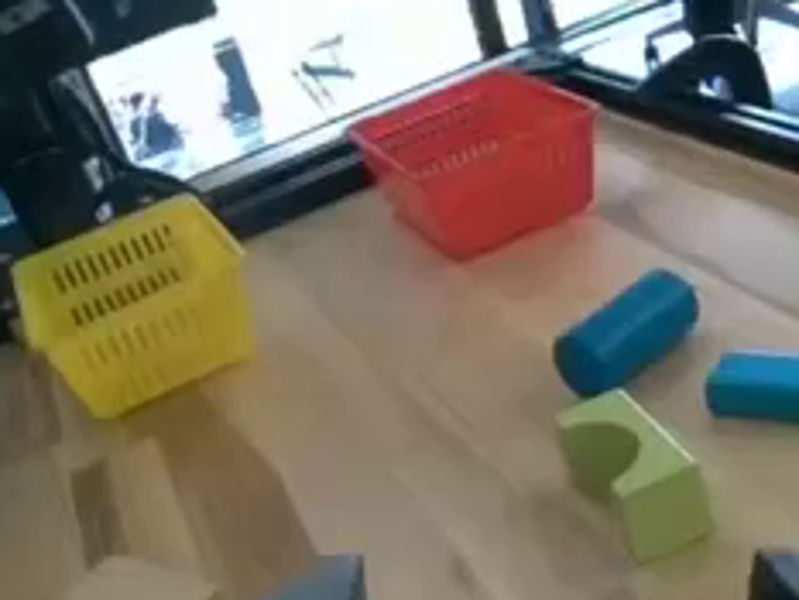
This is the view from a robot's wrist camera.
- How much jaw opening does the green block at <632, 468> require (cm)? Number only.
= 3.4
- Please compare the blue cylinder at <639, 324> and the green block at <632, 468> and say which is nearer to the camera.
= green block
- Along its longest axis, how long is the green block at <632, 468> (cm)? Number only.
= 6.4
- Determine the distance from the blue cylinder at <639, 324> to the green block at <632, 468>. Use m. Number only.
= 0.111
